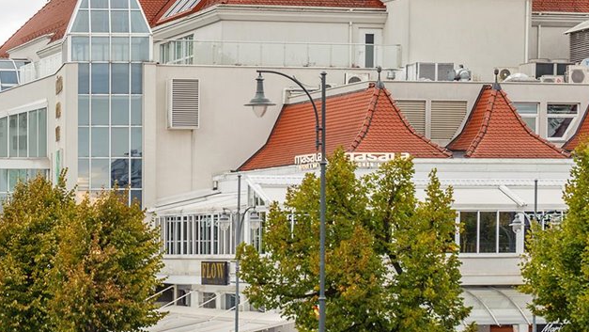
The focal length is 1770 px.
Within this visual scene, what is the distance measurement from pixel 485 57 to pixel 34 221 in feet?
79.8

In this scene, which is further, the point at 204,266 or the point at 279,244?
the point at 204,266

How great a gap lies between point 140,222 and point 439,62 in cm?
2188

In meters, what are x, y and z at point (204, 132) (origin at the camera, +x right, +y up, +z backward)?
(-3.46, 1.30, -67.80)

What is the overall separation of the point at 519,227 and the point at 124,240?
12451 millimetres

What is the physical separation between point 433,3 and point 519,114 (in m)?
7.97

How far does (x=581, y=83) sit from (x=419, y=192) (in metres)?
13.6

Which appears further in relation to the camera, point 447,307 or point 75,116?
point 75,116

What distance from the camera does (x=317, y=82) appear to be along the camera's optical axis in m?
69.9

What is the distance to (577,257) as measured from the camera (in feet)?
115

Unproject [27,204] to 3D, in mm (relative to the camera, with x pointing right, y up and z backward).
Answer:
(-8756, -1267, -57623)

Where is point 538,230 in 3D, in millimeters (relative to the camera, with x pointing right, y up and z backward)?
(5120, -1362, -37577)

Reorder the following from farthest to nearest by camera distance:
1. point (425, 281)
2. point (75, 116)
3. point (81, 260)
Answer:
point (75, 116)
point (81, 260)
point (425, 281)

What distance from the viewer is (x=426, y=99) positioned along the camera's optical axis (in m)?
66.8

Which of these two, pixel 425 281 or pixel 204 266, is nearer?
pixel 425 281

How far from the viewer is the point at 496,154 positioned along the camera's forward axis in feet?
205

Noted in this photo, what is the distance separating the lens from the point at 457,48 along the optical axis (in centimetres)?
7339

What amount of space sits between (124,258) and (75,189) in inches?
375

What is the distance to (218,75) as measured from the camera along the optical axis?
222ft

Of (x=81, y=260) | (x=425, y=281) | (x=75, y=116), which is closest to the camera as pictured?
(x=425, y=281)

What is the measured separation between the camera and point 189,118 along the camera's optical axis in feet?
221

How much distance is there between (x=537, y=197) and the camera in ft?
188

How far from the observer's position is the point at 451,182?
58.6 meters
